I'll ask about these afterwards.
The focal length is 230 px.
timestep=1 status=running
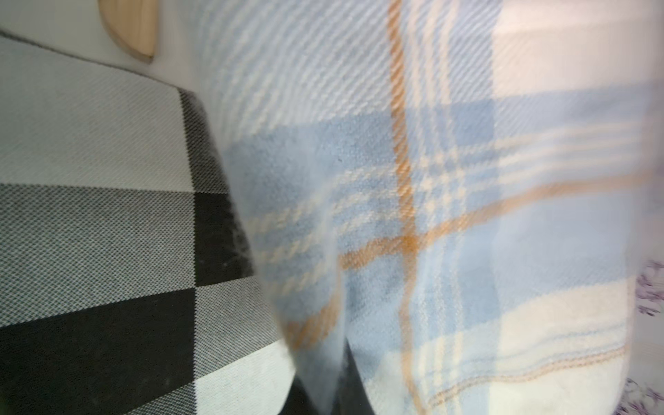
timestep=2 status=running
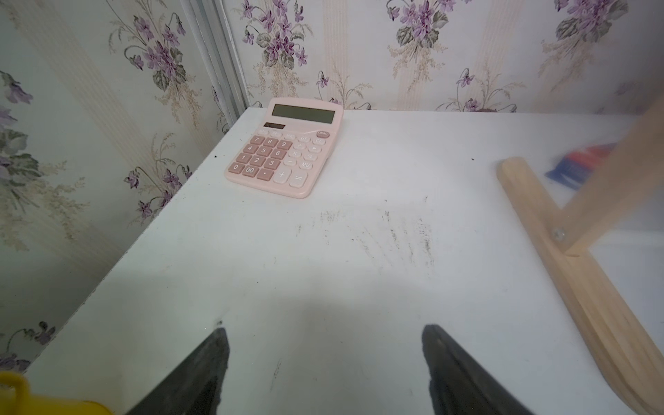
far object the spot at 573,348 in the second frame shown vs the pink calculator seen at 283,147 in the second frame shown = The pink calculator seen at 283,147 in the second frame shown
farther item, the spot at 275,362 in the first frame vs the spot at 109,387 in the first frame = The spot at 275,362 in the first frame
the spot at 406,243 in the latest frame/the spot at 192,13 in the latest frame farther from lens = The spot at 192,13 in the latest frame
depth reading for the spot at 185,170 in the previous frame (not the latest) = 18.4 centimeters
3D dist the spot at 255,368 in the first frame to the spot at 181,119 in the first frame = 22.1 centimeters
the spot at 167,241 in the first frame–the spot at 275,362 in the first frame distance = 15.9 centimeters
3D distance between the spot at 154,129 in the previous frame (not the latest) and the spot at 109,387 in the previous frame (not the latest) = 16.9 centimeters
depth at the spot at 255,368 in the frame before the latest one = 22.8 centimeters
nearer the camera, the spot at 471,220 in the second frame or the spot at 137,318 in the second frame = The spot at 137,318 in the second frame
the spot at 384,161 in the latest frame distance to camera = 30.2 centimeters
